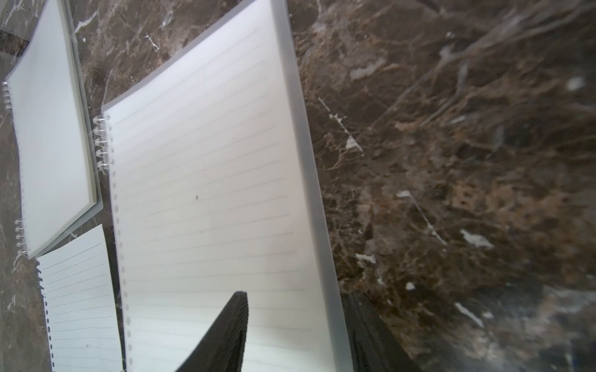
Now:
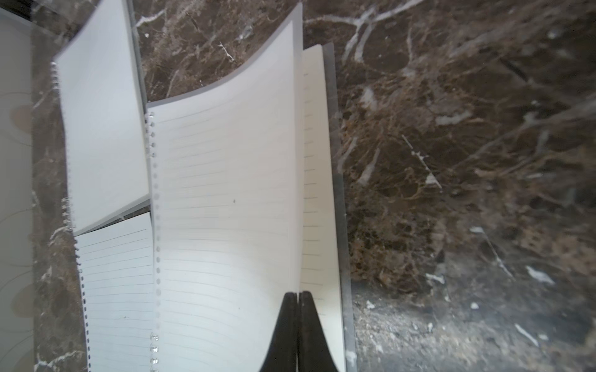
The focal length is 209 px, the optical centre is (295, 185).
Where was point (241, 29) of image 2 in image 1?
[163, 16]
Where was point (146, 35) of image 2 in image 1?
[84, 40]
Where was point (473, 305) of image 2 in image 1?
[408, 285]
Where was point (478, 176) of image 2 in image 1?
[399, 130]
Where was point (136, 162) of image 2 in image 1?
[77, 172]
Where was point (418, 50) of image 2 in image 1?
[326, 1]
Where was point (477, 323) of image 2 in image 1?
[414, 307]
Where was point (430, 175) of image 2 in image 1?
[350, 138]
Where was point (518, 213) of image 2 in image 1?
[446, 166]
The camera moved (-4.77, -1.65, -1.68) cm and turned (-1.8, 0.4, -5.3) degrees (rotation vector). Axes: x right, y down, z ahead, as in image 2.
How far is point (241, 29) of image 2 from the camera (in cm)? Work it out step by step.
Match in image 1: (163, 16)
Lens distortion: small, but non-square pixels can throw off triangulation
Depth by eye ≈ 17.7 cm
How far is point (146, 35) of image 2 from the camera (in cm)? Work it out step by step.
Match in image 1: (84, 40)
Lens distortion: small, but non-square pixels can throw off triangulation
Depth by eye ≈ 23.7 cm
